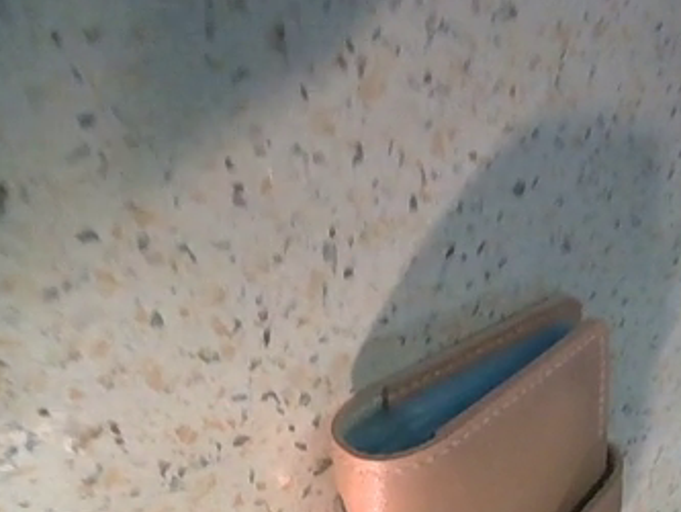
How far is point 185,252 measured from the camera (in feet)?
0.40

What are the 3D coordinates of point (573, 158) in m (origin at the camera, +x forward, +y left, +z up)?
(0.179, -0.053, 0.022)

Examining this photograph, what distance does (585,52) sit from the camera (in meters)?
0.17

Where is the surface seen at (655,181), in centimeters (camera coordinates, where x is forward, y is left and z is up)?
(20.2, -8.2, 1.9)

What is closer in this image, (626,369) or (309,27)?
(309,27)

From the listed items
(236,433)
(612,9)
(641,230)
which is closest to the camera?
(236,433)

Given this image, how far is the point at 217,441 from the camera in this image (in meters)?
0.14

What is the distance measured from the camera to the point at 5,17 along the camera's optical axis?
10.1cm

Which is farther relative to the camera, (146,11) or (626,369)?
(626,369)

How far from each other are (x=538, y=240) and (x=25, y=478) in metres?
0.11

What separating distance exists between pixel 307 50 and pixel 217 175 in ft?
0.08

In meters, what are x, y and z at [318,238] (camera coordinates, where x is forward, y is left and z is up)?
(0.138, 0.004, 0.003)

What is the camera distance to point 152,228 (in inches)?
4.68

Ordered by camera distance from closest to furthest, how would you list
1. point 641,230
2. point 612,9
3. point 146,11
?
point 146,11
point 612,9
point 641,230

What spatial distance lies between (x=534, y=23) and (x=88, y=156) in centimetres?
9.4

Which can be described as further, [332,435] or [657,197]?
[657,197]

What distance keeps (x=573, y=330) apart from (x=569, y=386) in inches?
0.54

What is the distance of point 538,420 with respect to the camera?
0.517ft

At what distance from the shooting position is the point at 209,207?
4.89 inches

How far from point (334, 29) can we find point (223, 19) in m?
0.02

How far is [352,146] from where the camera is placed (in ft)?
0.45

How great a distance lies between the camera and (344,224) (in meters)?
0.14
